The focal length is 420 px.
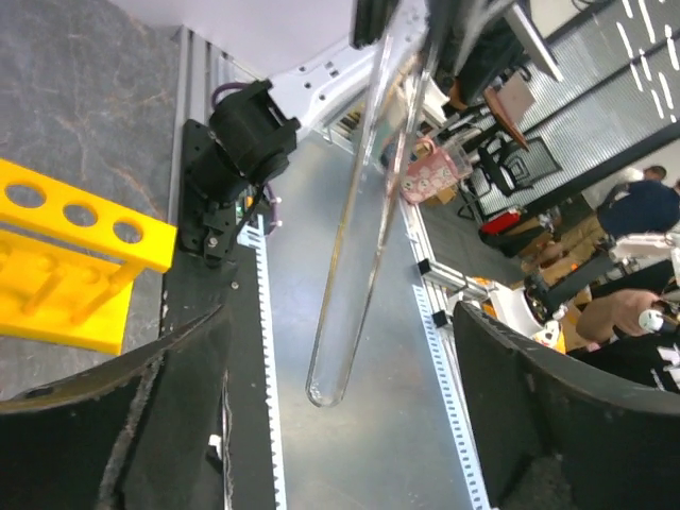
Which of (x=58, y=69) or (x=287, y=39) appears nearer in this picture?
(x=58, y=69)

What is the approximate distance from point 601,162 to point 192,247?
416.7 cm

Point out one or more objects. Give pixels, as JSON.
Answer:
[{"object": "test tube", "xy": [356, 245]}]

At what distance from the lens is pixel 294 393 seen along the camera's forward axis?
460 mm

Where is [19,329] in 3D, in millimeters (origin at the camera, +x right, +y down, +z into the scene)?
(-234, 52, 295)

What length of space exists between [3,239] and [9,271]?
2.7 cm

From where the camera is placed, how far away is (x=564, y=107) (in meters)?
3.823

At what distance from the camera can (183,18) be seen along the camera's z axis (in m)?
0.637

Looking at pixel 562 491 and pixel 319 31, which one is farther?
pixel 319 31

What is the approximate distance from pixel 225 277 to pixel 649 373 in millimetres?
926

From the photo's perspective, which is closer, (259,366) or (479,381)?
(479,381)

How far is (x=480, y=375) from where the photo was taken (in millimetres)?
108

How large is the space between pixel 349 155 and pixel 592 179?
12.162 feet

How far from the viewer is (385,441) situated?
20.81 inches

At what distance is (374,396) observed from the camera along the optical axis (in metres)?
0.553

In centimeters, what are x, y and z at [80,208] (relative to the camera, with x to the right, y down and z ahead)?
(-24.5, -4.4, 38.0)

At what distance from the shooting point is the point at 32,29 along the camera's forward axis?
1.427 feet

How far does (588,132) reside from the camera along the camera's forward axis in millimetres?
3752
